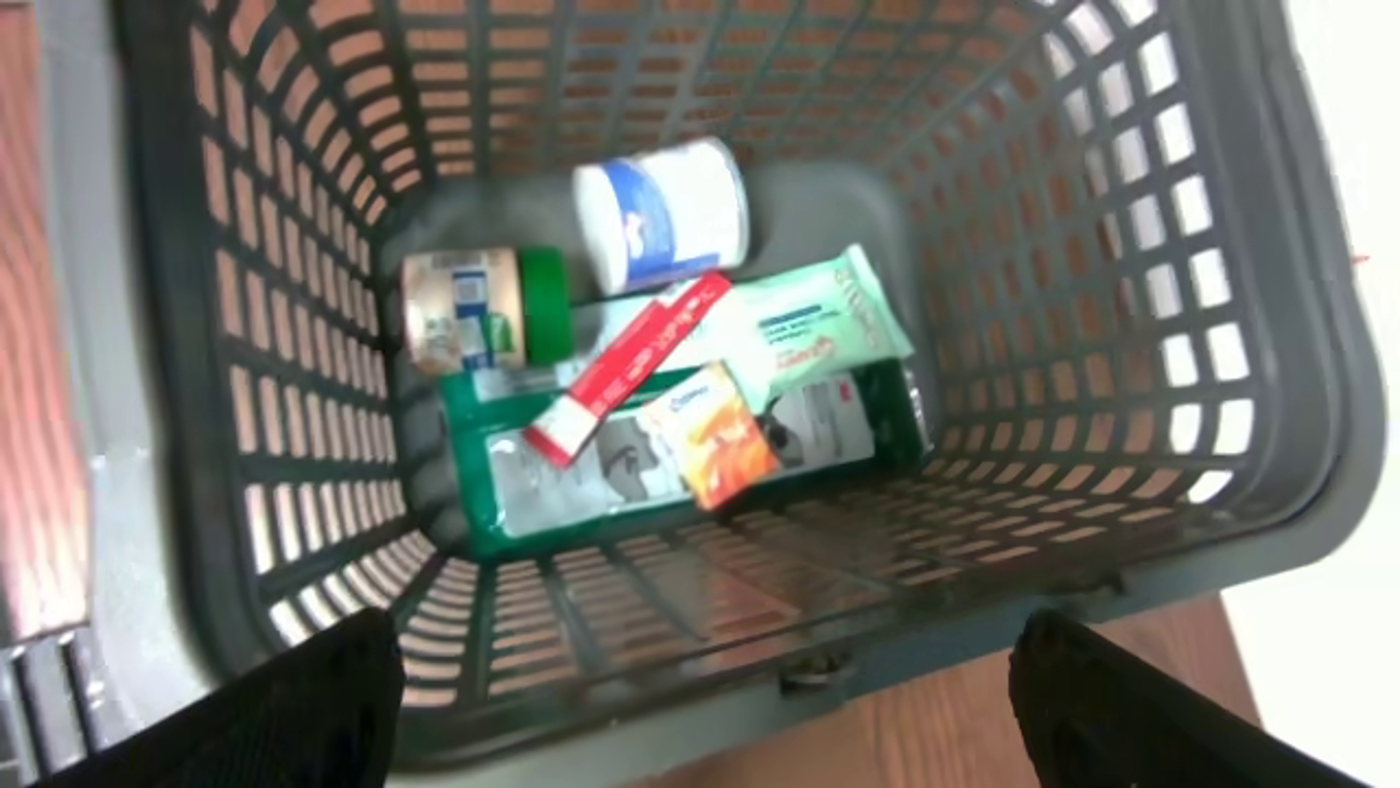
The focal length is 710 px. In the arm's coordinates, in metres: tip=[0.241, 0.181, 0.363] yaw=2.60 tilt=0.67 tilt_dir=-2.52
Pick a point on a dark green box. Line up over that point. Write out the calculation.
Dark green box: at (547, 493)
Going straight down, the gripper lands at: (524, 535)
Offset right in the image ≈ 0.012 m
Offset up in the image ≈ 0.024 m
Image right, in the arm's axes = (cos(yaw), sin(yaw)) = (cos(2.60), sin(2.60)) = (-0.857, 0.516)
Image up, in the arm's axes = (-sin(yaw), cos(yaw)) = (-0.516, -0.857)
Move = offset right × image right + offset up × image up = 0.012 × (-0.857, 0.516) + 0.024 × (-0.516, -0.857) = (-0.023, -0.014) m
Goal = tip + move = (0.241, 0.181) + (-0.023, -0.014) = (0.218, 0.167) m
Length of the move = √((-0.023)² + (-0.014)²) = 0.027 m
Already lined up (within 0.02 m)? 0.027 ≥ 0.02, so no
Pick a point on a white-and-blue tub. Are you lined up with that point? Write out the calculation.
White-and-blue tub: at (663, 215)
Going straight down, the gripper lands at: (524, 535)
Offset right in the image ≈ 0.062 m
Offset up in the image ≈ 0.176 m
Image right, in the arm's axes = (cos(yaw), sin(yaw)) = (cos(2.60), sin(2.60)) = (-0.857, 0.516)
Image up, in the arm's axes = (-sin(yaw), cos(yaw)) = (-0.516, -0.857)
Move = offset right × image right + offset up × image up = 0.062 × (-0.857, 0.516) + 0.176 × (-0.516, -0.857) = (-0.144, -0.119) m
Goal = tip + move = (0.241, 0.181) + (-0.144, -0.119) = (0.097, 0.062) m
Length of the move = √((-0.144)² + (-0.119)²) = 0.187 m
Lined up (within 0.02 m)? 0.187 ≥ 0.02, so no
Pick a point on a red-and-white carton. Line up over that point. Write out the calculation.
Red-and-white carton: at (631, 366)
Going straight down, the gripper lands at: (524, 535)
Offset right in the image ≈ 0.057 m
Offset up in the image ≈ 0.101 m
Image right, in the arm's axes = (cos(yaw), sin(yaw)) = (cos(2.60), sin(2.60)) = (-0.857, 0.516)
Image up, in the arm's axes = (-sin(yaw), cos(yaw)) = (-0.516, -0.857)
Move = offset right × image right + offset up × image up = 0.057 × (-0.857, 0.516) + 0.101 × (-0.516, -0.857) = (-0.101, -0.057) m
Goal = tip + move = (0.241, 0.181) + (-0.101, -0.057) = (0.140, 0.124) m
Length of the move = √((-0.101)² + (-0.057)²) = 0.116 m
Already lined up (within 0.02 m)? 0.116 ≥ 0.02, so no
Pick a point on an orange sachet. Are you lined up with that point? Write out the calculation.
Orange sachet: at (718, 434)
Going straight down, the gripper lands at: (524, 535)
Offset right in the image ≈ 0.106 m
Offset up in the image ≈ 0.060 m
Image right, in the arm's axes = (cos(yaw), sin(yaw)) = (cos(2.60), sin(2.60)) = (-0.857, 0.516)
Image up, in the arm's axes = (-sin(yaw), cos(yaw)) = (-0.516, -0.857)
Move = offset right × image right + offset up × image up = 0.106 × (-0.857, 0.516) + 0.060 × (-0.516, -0.857) = (-0.122, 0.003) m
Goal = tip + move = (0.241, 0.181) + (-0.122, 0.003) = (0.119, 0.184) m
Length of the move = √((-0.122)² + 0.003²) = 0.122 m
Lined up (within 0.02 m)? 0.122 ≥ 0.02, so no
